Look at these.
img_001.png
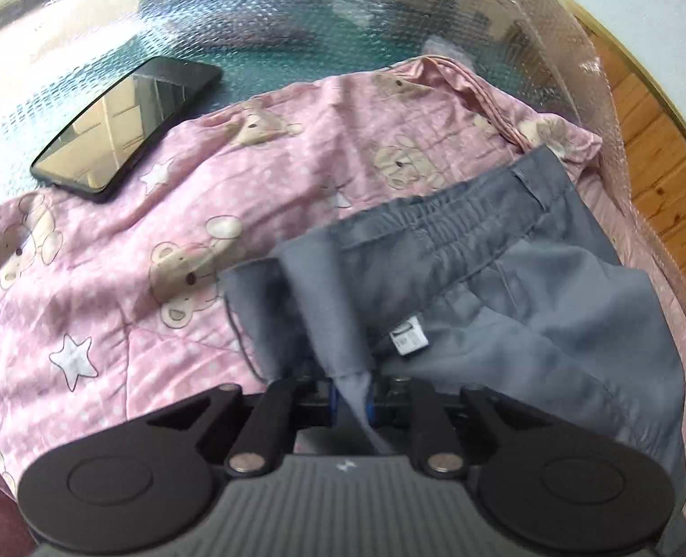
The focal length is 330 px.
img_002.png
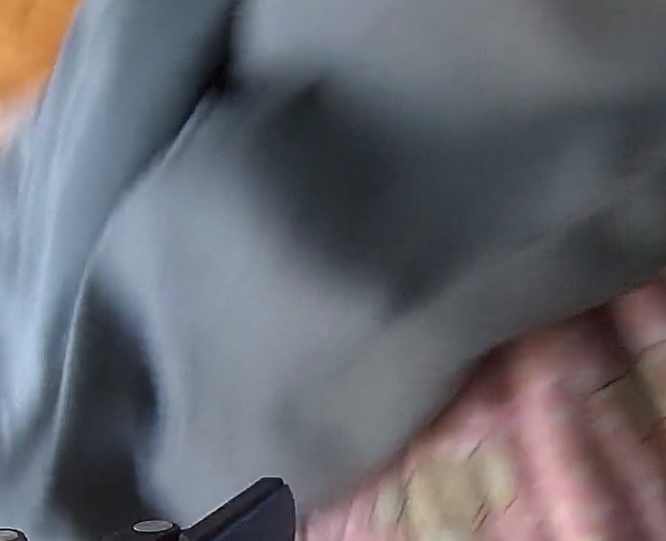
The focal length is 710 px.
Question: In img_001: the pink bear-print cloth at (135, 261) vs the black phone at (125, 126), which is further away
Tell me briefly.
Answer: That's the black phone.

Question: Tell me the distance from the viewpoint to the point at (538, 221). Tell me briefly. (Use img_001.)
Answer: Around 9.4 in.

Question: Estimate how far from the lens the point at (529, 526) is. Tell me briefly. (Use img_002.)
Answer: Looks like 5.9 in.

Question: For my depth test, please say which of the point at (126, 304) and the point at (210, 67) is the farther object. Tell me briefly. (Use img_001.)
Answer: That would be the point at (210, 67).

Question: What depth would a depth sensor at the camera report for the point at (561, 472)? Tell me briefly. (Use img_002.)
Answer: It's about 5.8 in away.

